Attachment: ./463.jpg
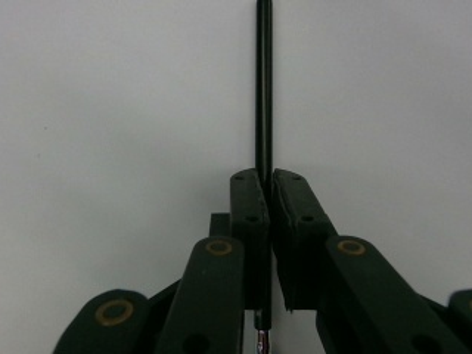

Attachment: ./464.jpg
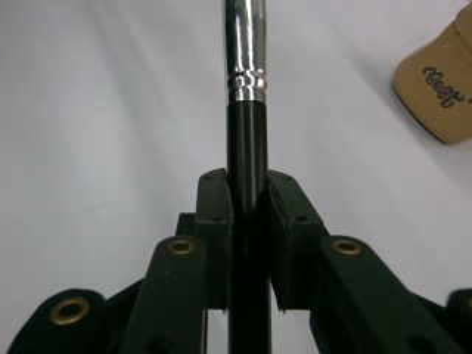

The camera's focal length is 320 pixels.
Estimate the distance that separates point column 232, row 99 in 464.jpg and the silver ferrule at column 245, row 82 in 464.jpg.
0.2 inches
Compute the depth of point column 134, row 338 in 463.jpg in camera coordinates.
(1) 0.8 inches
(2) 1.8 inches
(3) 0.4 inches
(2) 1.8 inches
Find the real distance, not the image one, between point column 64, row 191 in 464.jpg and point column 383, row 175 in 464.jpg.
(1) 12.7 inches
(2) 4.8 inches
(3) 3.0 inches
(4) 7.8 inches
(4) 7.8 inches
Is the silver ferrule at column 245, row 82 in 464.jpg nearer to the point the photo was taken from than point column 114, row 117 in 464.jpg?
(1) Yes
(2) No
(1) Yes
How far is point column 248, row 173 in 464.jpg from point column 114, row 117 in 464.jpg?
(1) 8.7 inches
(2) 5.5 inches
(2) 5.5 inches
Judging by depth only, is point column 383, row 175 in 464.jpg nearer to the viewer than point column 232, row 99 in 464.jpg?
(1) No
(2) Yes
(1) No
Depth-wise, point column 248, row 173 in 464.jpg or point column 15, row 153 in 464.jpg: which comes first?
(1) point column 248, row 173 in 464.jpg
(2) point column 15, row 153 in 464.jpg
(1) point column 248, row 173 in 464.jpg
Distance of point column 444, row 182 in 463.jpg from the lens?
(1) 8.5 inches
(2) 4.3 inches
(2) 4.3 inches
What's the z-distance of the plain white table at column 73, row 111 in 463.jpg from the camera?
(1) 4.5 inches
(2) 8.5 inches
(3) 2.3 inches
(1) 4.5 inches
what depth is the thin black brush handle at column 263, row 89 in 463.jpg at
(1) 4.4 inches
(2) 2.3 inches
(1) 4.4 inches
